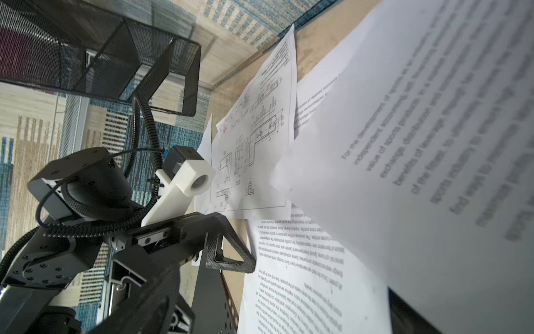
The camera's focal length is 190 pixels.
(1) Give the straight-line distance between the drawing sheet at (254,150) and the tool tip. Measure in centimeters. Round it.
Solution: The fingertips are 19 centimeters from the drawing sheet at (254,150).
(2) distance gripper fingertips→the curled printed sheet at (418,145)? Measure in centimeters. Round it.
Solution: About 10 centimeters from the curled printed sheet at (418,145).
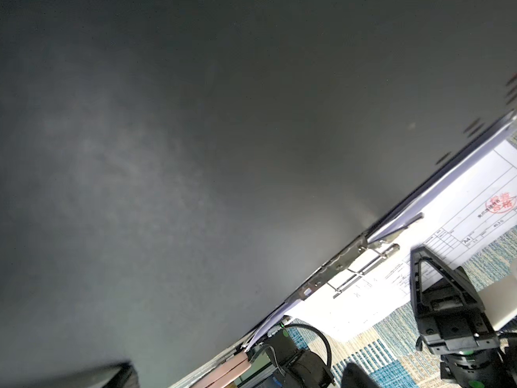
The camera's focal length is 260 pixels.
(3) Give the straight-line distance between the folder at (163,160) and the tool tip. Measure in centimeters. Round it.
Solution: The fingertips are 8 centimeters from the folder at (163,160).
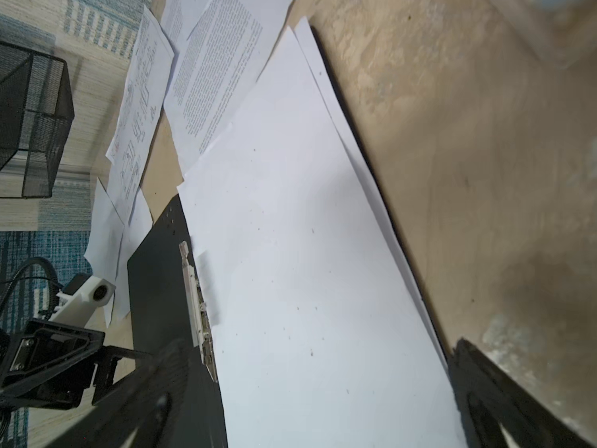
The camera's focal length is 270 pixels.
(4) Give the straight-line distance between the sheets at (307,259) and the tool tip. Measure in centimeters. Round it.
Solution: The fingertips are 10 centimeters from the sheets.
